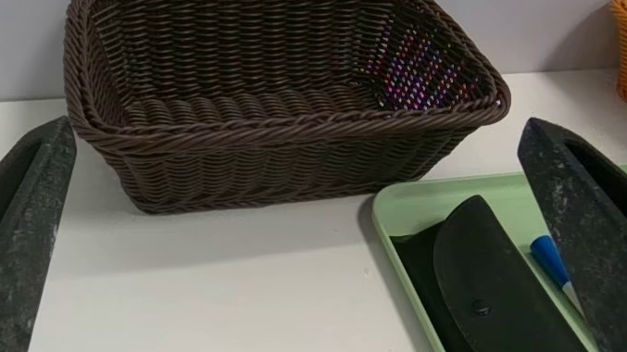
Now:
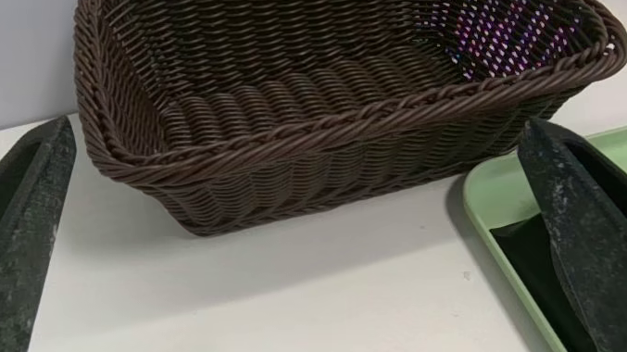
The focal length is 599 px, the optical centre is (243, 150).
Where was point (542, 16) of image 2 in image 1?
[452, 73]
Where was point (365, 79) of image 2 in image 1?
[304, 106]
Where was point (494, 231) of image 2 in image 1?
[393, 238]
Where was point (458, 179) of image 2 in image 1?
[370, 196]
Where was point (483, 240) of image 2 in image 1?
[384, 245]
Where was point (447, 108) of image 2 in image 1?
[366, 126]
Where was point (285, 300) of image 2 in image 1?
[214, 273]
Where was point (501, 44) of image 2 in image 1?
[419, 93]
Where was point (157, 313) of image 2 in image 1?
[102, 271]
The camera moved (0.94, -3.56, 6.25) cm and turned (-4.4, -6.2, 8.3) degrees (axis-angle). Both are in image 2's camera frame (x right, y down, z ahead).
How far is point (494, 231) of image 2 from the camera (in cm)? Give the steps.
Match in image 1: (393, 238)
Lens distortion: small
With the camera's turn undone = (393, 238) rotated by (4.4, 6.2, -8.3) degrees = (471, 166)
Parallax in y = 166 - 231 = -65 px
Pixels from centre = 166 - 150 = 16 px
Depth = (focal length · move down - pixels from centre · move ahead) / parallax = (599 · (-3.56) - 16 · 6.25) / (-65) = (-2132.44 - 100) / (-65) = -2232.44 / (-65) = 34.3 cm
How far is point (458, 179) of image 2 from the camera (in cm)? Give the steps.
Match in image 1: (370, 196)
Lens distortion: small
With the camera's turn undone = (370, 196) rotated by (4.4, 6.2, -8.3) degrees = (441, 127)
Parallax in y = 127 - 179 = -52 px
Pixels from centre = 127 - 150 = -23 px
Depth = (focal length · move down - pixels from centre · move ahead) / parallax = (599 · (-3.56) - (-23) · 6.25) / (-52) = (-2132.44 - (-143.75)) / (-52) = -1988.69 / (-52) = 38.2 cm
